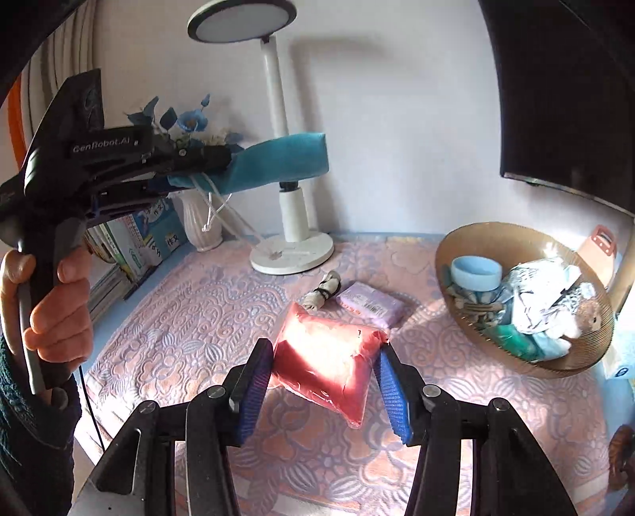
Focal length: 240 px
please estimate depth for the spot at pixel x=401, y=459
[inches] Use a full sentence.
In this image, the depth of the spot at pixel x=401, y=459 is roughly 6.5 inches.
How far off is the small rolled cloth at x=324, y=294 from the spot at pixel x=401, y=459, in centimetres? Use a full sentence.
The vector from the spot at pixel x=401, y=459 to the small rolled cloth at x=324, y=294 has a length of 22.1 centimetres.
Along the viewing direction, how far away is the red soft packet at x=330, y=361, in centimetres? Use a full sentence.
In camera coordinates, the red soft packet at x=330, y=361 has a depth of 11.0 centimetres.
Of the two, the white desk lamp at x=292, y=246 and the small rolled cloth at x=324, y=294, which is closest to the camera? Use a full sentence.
Depth-wise, of the white desk lamp at x=292, y=246 and the small rolled cloth at x=324, y=294, the nearer is the small rolled cloth.
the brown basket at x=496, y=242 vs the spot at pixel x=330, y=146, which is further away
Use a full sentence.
Comparing the spot at pixel x=330, y=146 and the brown basket at x=496, y=242, the more distant object is the spot at pixel x=330, y=146.
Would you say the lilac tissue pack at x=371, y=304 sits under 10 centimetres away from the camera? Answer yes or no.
No.
